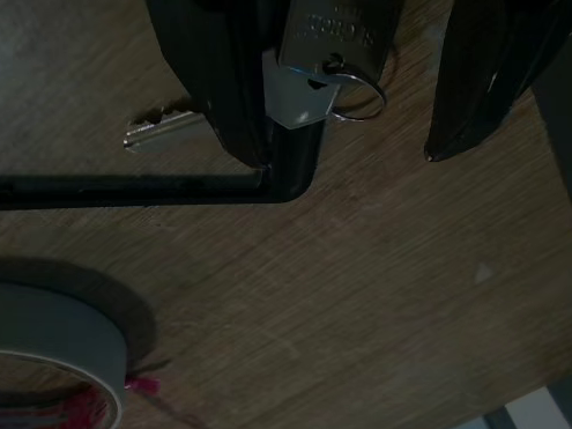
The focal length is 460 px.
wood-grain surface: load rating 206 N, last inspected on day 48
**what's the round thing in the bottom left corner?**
It's a pale ring that looks like a roll of tape, only partly in view.

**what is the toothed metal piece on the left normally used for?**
It's normally used to open and close a lock.

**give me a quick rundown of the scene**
It's a dim view of a wood-grain surface with a metal key, a ring with tags on it and a black bent bar near the top. Dark gripper fingers come in from the top edge. A pale ring-shaped object with something pinkish-red by it sits at the lower left.

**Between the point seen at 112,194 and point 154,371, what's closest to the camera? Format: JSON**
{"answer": "point seen at 112,194"}

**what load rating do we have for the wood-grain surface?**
The wood-grain surface is rated for a load of 206 N.

